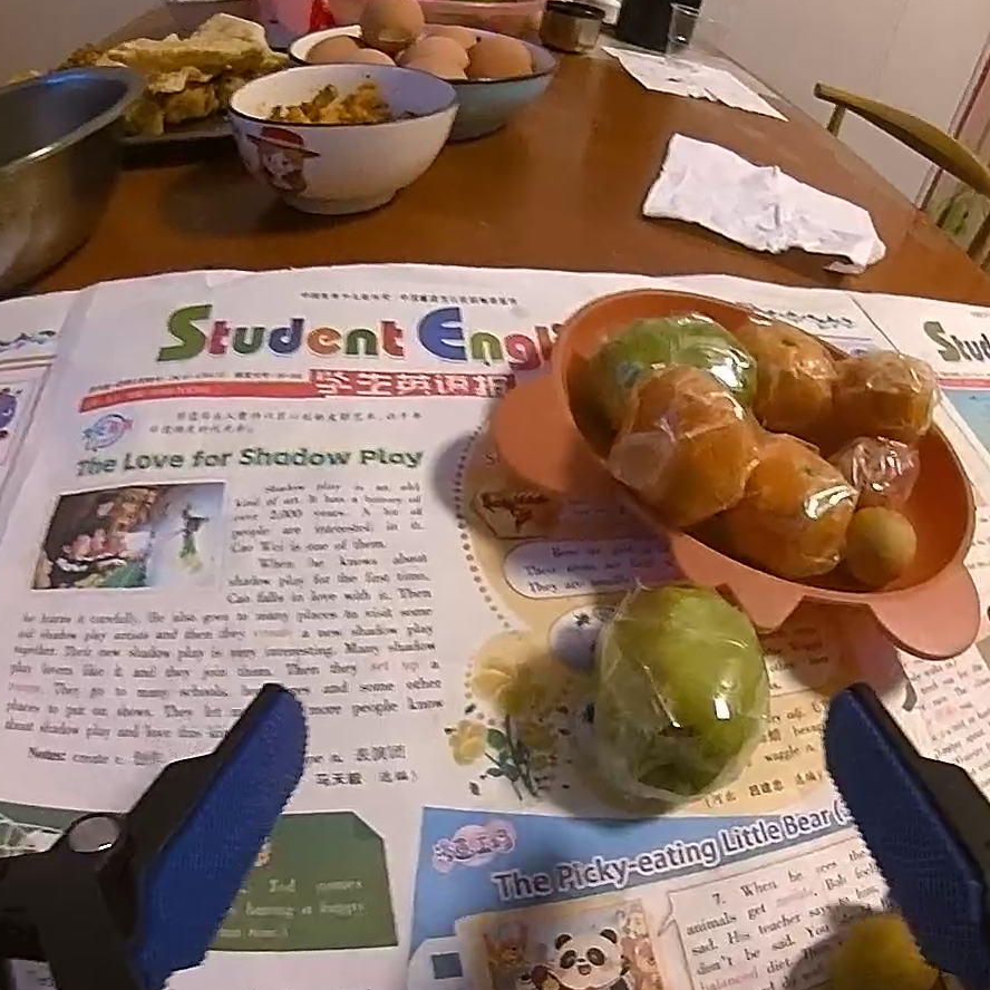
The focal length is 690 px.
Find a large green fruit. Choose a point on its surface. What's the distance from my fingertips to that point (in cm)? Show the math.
Where the fingertips would meet: pixel (559, 692), depth ≈ 13.1 cm
Large green fruit: pixel (682, 698), depth ≈ 13.5 cm
Forward = object depth - fingertip depth = 13.5 - 13.1 = 0.4 cm
Right of the fingertips ≈ 2.5 cm
Down from the fingertips ≈ 0.3 cm
Total distance = √(forward² + right² + down²) = √(0.4² + 2.5² + 0.3²) = 2.5 cm
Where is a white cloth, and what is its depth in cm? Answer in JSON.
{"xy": [707, 185], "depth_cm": 41.3}
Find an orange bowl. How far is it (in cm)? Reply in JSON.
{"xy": [552, 442], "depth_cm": 19.1}
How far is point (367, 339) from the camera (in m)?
0.239
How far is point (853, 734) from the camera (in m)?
0.100
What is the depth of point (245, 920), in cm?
11.9
